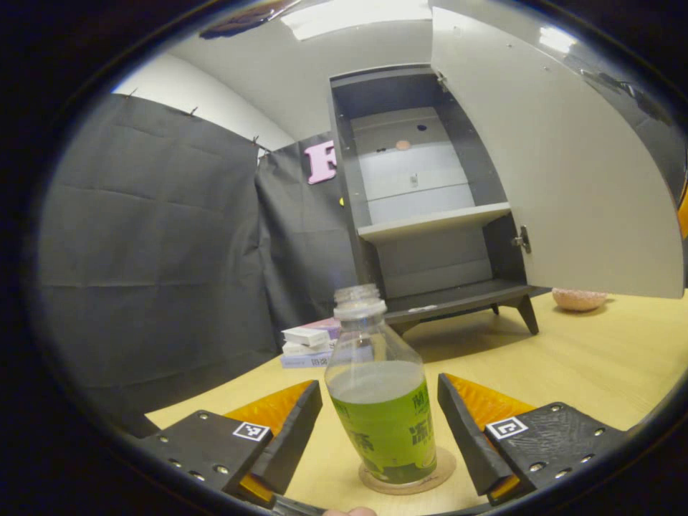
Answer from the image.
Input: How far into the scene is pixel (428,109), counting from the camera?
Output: 771mm
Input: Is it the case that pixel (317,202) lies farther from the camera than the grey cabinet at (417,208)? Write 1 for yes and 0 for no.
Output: 1
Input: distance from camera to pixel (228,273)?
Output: 1045mm
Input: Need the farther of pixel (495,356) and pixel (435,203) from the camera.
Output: pixel (435,203)
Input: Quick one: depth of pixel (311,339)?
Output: 563mm
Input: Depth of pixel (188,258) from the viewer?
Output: 846mm
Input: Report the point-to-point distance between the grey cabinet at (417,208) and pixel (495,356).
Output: 583mm
